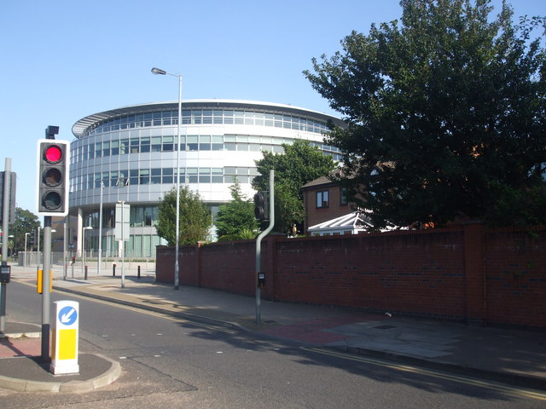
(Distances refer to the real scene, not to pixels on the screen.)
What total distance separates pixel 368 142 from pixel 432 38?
361cm

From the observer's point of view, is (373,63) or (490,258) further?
(373,63)

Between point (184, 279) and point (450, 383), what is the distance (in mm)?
22652

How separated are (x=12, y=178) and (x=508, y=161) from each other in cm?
1260

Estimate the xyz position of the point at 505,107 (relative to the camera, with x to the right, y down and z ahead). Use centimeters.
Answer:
(625, -260, 1378)

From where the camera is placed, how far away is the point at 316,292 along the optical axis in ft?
59.8

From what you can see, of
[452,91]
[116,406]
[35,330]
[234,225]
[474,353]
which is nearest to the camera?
[116,406]

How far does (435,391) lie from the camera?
290 inches

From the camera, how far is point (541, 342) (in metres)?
10.7

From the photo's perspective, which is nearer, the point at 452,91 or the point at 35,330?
the point at 35,330

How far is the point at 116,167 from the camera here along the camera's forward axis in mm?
64812

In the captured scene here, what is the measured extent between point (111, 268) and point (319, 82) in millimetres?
42206

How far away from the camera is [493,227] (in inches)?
502

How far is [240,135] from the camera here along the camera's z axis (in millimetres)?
62594

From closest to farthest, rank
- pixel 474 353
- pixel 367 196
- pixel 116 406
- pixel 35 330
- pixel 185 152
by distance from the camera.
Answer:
pixel 116 406 → pixel 474 353 → pixel 35 330 → pixel 367 196 → pixel 185 152

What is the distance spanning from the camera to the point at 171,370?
8.57m

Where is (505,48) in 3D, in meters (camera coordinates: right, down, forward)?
(6.83, -4.60, 15.05)

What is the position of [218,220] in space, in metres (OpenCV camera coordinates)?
(-4.82, 1.40, 45.59)

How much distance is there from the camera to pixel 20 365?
26.4 ft

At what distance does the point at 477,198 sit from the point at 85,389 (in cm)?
1156

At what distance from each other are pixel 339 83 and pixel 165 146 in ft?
157

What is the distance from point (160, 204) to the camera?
38.2 metres

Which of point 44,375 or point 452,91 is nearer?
point 44,375
